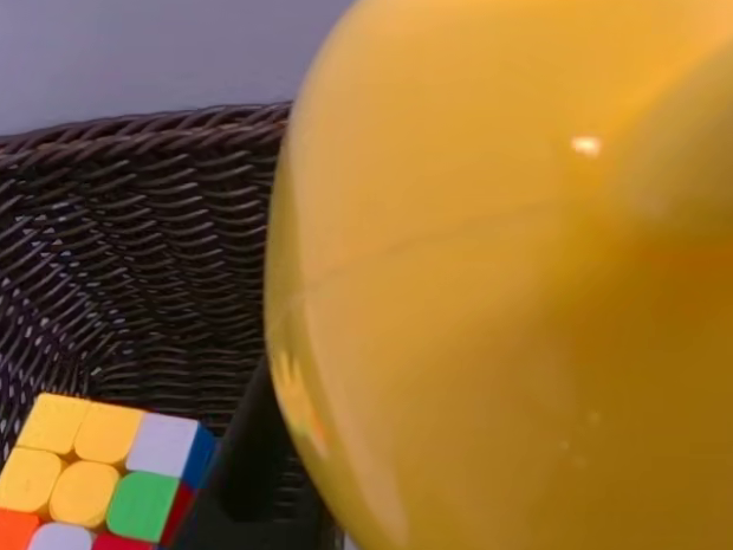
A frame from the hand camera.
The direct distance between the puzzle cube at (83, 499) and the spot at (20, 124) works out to 12.8 centimeters.
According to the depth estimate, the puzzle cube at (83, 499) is 22.2 centimeters from the camera.
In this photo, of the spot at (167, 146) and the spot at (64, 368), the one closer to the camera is the spot at (167, 146).
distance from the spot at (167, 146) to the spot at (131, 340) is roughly 10.2 centimeters
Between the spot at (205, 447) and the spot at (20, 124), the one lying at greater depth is the spot at (20, 124).
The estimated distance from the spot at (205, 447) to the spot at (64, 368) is 10.3 centimeters.
